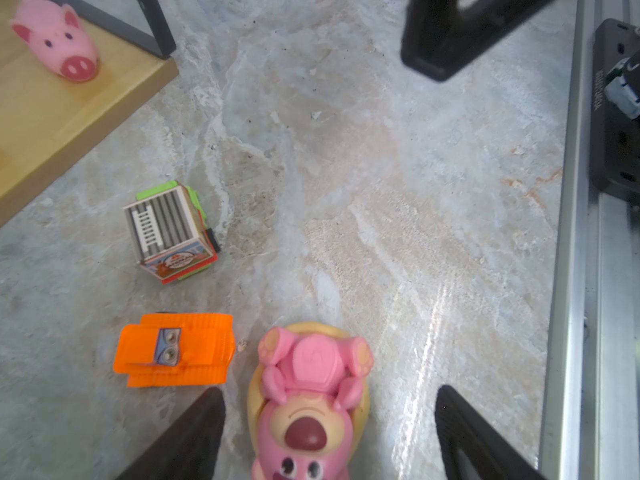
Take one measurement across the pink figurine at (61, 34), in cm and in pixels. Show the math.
Actual size: about 3.2 cm
Edges: (37, 57), (78, 20)
Size in pixels = sqrt((78 - 37)^2 + (57 - 20)^2) = 55 px
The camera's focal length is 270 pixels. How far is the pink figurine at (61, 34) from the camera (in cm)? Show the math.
Depth = focal length * actual size / size in pixels = 270 * 3.2 / 55 = 15.7 cm
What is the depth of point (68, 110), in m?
0.17
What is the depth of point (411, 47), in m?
0.07
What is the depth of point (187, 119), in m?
0.19
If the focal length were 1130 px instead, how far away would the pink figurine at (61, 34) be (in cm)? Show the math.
Depth = focal length * actual size / size in pixels = 1130 * 3.2 / 55 = 65.7 cm
